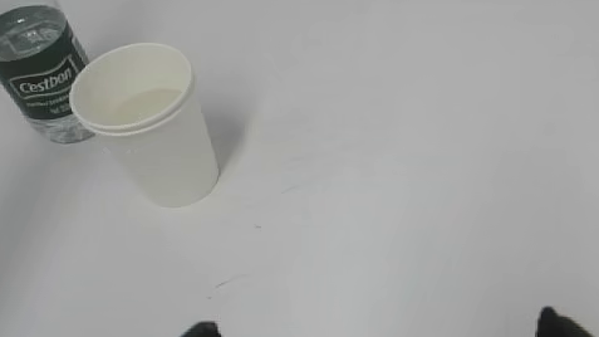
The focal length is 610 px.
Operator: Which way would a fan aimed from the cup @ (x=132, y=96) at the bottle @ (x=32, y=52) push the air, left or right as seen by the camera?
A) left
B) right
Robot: A
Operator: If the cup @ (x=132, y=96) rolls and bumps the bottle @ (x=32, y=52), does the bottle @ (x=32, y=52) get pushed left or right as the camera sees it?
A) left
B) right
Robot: A
